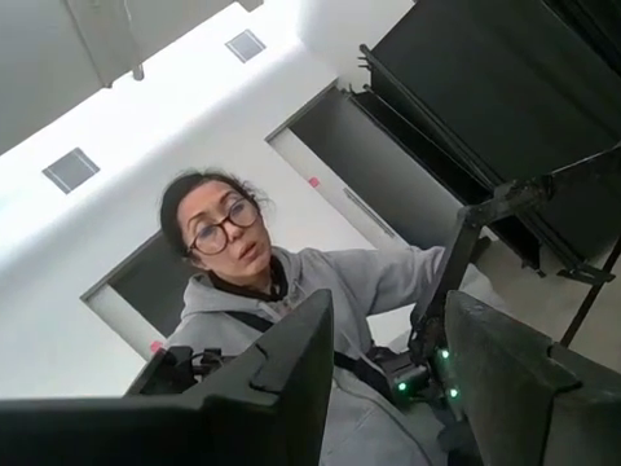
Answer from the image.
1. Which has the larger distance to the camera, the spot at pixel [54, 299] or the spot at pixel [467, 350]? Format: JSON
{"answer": "spot at pixel [54, 299]"}
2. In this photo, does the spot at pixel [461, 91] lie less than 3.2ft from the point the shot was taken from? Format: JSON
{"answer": false}
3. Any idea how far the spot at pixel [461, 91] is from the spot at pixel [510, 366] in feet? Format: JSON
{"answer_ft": 7.7}
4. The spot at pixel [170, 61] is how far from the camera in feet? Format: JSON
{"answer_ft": 11.1}
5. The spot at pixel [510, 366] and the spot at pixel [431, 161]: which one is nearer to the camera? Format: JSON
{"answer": "spot at pixel [510, 366]"}
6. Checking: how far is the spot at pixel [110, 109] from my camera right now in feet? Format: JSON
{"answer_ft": 10.5}
